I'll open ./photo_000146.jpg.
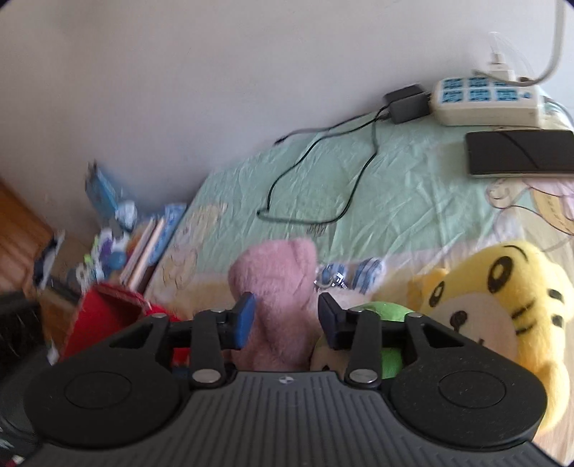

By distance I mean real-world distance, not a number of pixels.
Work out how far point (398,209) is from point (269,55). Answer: Around 35.3 centimetres, point to point.
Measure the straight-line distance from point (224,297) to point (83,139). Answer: Estimated: 85.3 centimetres.
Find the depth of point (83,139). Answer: The camera is 71.8 centimetres from point (83,139).
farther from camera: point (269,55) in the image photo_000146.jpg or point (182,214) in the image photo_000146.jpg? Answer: Point (182,214) in the image photo_000146.jpg is more distant.
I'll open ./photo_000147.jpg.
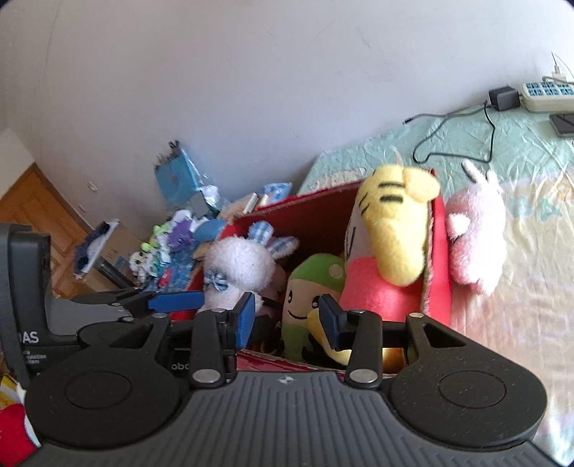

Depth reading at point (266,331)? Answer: I'd say 29.3 centimetres.
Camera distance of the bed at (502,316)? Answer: It's 19.9 centimetres away.
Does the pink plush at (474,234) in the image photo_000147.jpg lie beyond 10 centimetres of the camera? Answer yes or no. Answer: yes
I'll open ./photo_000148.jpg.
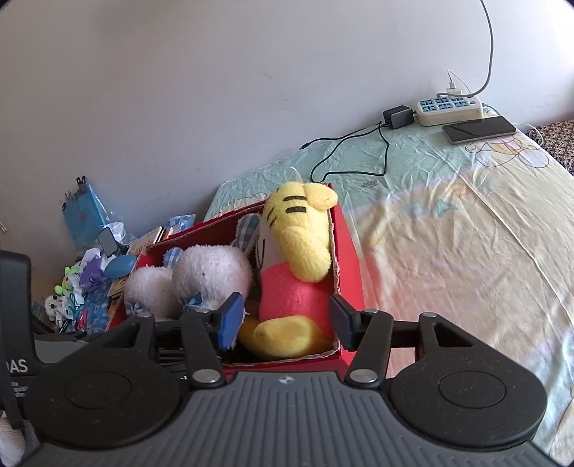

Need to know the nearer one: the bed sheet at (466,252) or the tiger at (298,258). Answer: The tiger is closer to the camera.
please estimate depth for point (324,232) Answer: Approximately 22.5 centimetres.
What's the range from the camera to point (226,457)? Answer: The depth is 3.3 centimetres.
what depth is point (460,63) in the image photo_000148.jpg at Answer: Estimated at 49.7 centimetres.
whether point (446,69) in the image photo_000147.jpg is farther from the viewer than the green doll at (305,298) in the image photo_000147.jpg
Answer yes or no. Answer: yes
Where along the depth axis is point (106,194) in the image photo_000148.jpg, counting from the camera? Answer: Point (106,194) in the image photo_000148.jpg sits about 80.0 centimetres away.
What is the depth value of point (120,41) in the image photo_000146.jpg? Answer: Somewhere near 40.0 centimetres.
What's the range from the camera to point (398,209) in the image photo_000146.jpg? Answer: It's roughly 30.2 centimetres from the lens.
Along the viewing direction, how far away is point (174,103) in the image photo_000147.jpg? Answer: I'd say 77.9 centimetres.
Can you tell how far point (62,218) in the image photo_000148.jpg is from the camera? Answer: Maybe 87.0 centimetres.
